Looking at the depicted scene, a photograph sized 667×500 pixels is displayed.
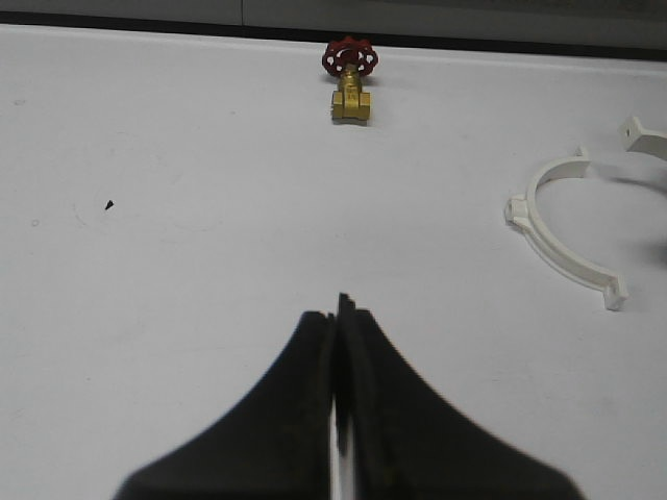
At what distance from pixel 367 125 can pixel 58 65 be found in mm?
296

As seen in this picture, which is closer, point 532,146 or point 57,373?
point 57,373

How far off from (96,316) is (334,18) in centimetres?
37.1

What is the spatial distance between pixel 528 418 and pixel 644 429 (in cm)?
7.2

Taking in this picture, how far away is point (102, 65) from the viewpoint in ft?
1.607

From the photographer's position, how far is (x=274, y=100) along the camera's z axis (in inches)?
18.80

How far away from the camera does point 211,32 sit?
1.753ft

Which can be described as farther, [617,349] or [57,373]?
[617,349]

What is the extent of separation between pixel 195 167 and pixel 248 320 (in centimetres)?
14.8

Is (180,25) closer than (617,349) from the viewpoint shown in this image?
No

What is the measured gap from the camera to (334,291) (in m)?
0.360

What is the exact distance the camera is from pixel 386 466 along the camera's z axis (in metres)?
0.063

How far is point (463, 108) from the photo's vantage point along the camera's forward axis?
489mm

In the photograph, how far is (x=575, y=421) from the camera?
0.316 metres

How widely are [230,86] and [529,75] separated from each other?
0.302m

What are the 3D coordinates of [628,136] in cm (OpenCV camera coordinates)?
(22.9, -7.0, 40.1)

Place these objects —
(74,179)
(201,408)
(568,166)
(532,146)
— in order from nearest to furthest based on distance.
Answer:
(201,408) < (74,179) < (568,166) < (532,146)

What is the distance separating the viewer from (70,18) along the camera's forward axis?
1.742ft

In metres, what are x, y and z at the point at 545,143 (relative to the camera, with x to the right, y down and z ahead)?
(0.192, -0.076, 0.467)

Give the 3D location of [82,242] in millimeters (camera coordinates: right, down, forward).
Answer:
(-181, 11, 370)

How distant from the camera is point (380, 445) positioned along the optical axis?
0.067 metres

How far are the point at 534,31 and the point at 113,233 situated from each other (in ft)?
1.492

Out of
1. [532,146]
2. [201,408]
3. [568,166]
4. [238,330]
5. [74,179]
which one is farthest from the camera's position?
[532,146]
